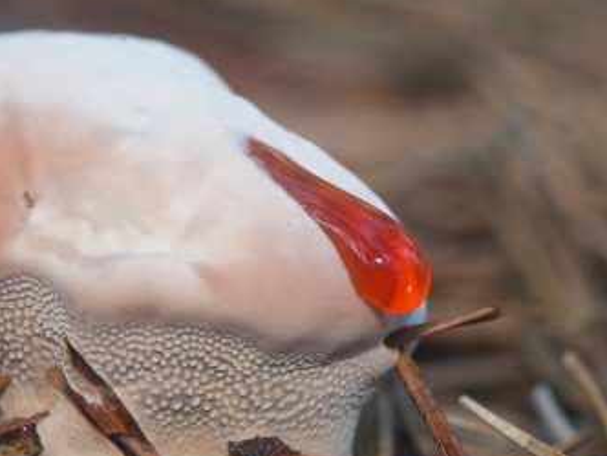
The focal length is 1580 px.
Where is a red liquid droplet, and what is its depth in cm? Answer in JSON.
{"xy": [357, 235], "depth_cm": 9.8}
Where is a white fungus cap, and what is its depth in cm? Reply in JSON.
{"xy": [106, 257], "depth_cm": 9.7}
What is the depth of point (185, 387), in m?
0.101
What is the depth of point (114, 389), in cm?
10.3
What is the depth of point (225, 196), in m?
0.097
